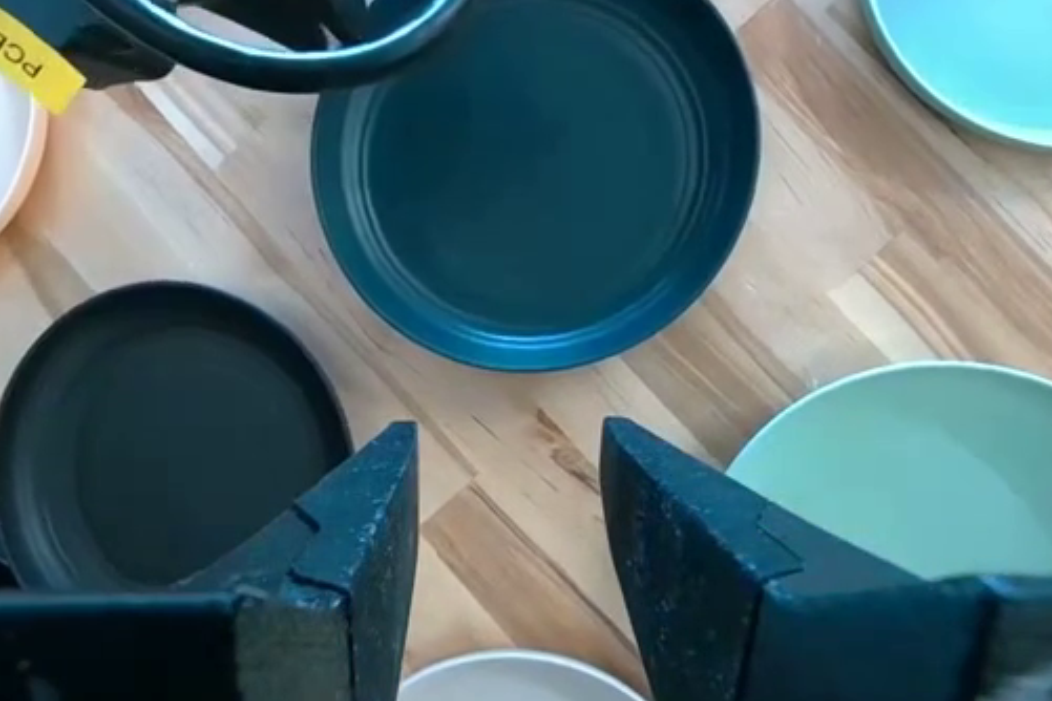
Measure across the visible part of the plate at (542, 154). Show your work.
True span ≈ 19.7 cm
Edge pixels: (372, 309), (725, 24)
Span in the image = √((725 - 372)² + (309 - 24)²) = 454 px
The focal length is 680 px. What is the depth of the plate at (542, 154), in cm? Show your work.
Distance from the camera = focal length × true span / span in the image = 680 × 19.7 / 454 = 29.5 cm
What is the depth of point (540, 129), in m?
0.324
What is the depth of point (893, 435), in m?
0.299
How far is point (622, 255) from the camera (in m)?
0.316
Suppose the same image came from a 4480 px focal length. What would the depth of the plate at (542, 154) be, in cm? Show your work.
Distance from the camera = focal length × true span / span in the image = 4480 × 19.7 / 454 = 194.4 cm
